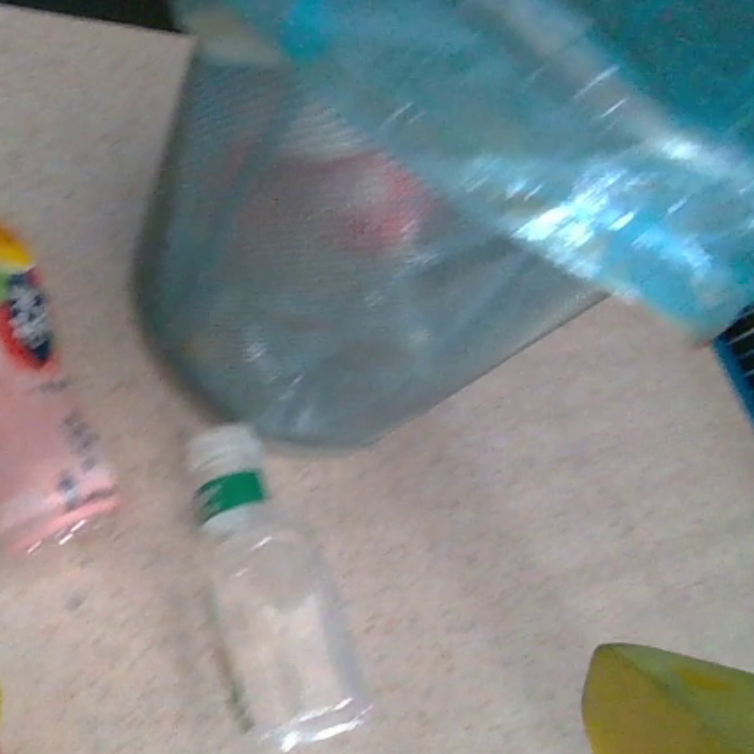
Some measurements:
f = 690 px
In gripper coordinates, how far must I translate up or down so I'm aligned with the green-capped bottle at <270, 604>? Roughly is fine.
6 inches down
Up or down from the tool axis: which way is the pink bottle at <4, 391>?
down
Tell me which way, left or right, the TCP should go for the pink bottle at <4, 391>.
left
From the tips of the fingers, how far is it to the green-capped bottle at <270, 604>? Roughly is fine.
approximately 9 inches
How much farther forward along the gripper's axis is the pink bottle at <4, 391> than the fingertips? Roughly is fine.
approximately 9 inches
